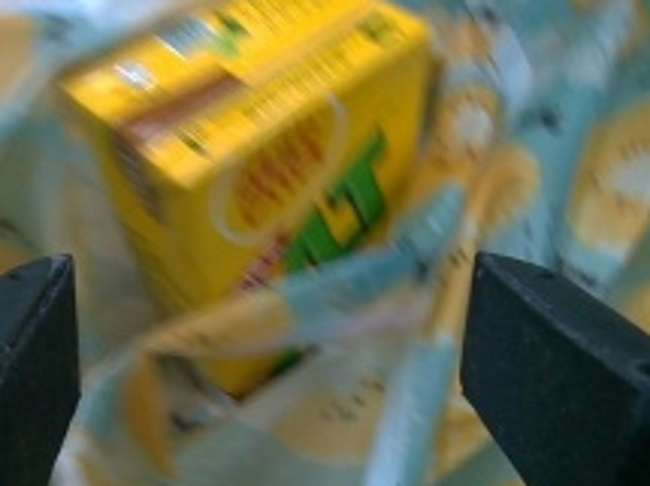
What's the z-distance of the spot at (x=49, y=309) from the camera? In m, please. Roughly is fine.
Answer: 0.08m
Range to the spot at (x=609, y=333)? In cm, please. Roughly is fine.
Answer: 8cm
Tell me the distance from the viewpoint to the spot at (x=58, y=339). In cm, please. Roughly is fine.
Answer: 9cm
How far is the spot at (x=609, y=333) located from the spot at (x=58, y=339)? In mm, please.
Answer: 68mm
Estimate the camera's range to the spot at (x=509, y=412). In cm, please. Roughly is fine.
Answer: 9cm
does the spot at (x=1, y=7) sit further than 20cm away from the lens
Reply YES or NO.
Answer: YES
